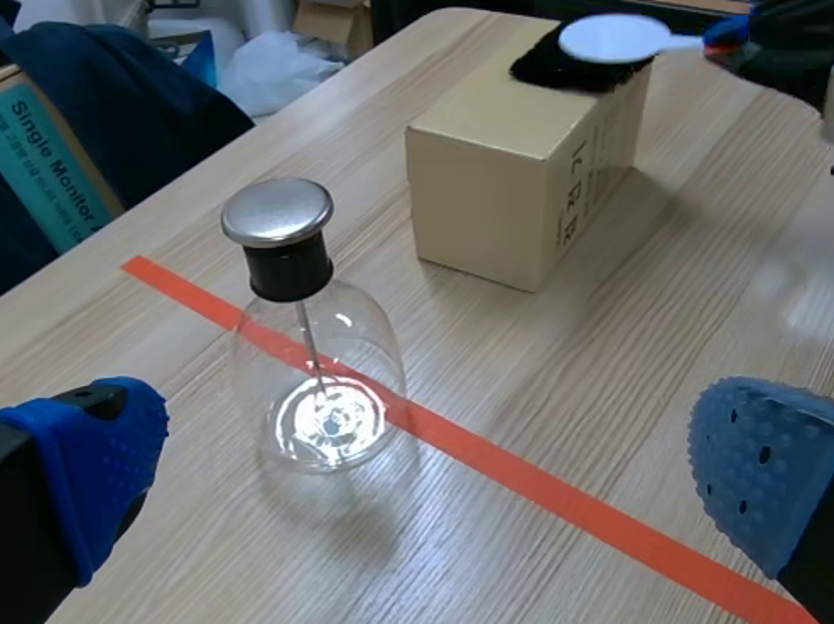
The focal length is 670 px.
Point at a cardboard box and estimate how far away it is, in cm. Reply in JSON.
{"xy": [522, 172], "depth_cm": 38.9}
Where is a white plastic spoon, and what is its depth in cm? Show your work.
Position in the image: (625, 37)
Endpoints: (557, 38), (701, 38)
Size in the image = 701 - 557 = 144 px
Real size ≈ 9.2 cm
Distance from the camera = focal length × real size / size in the image = 670 × 9.2 / 144 = 42.8 cm
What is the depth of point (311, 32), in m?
2.278
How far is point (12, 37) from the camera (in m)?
0.561
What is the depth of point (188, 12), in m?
2.428
